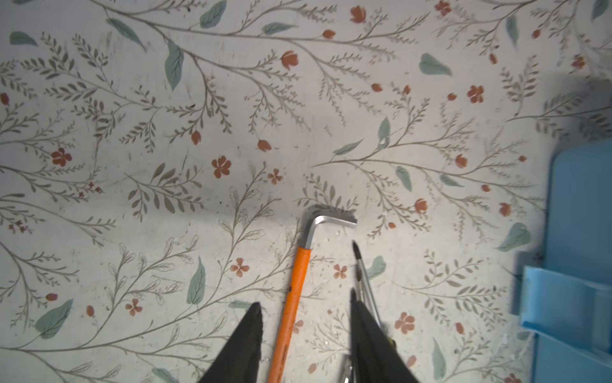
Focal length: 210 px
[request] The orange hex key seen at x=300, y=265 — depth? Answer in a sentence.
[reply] The orange hex key seen at x=300, y=265 has a depth from the camera of 0.169 metres.
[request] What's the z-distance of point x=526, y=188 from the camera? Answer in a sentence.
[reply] From where the picture was taken, point x=526, y=188 is about 0.194 metres away.
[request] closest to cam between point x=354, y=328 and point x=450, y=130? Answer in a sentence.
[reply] Between point x=450, y=130 and point x=354, y=328, the nearer to the camera turns out to be point x=354, y=328.
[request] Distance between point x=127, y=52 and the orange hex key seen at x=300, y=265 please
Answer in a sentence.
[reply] Between point x=127, y=52 and the orange hex key seen at x=300, y=265, the distance is 0.221 metres.
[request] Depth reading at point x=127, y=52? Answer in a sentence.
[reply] The camera depth at point x=127, y=52 is 0.182 metres.
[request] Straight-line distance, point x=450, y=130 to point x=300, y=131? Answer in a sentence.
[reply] The segment joining point x=450, y=130 and point x=300, y=131 has a length of 0.136 metres.
